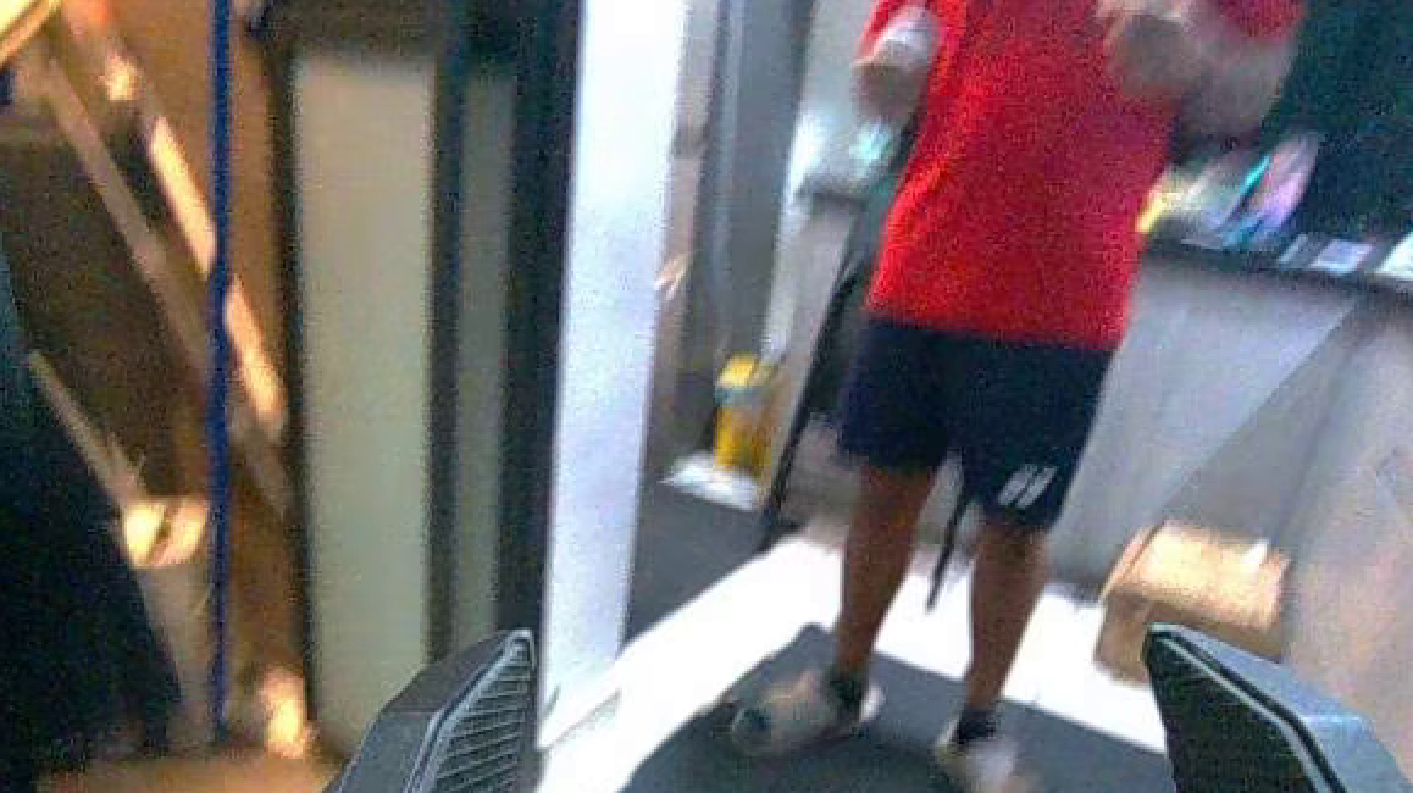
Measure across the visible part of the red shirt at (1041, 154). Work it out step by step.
Real size ≈ 27.3 cm
Edges: (913, 154), (1167, 154)
Apparent size = 1167 - 913 = 254 px
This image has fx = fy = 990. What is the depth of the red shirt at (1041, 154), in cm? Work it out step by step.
Distance from the camera = focal length × real size / apparent size = 990 × 27.3 / 254 = 106.4 cm
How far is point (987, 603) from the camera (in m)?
1.29
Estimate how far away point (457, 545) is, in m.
1.00
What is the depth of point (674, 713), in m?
1.39
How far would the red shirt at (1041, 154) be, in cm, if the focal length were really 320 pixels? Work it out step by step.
Distance from the camera = focal length × real size / apparent size = 320 × 27.3 / 254 = 34.4 cm
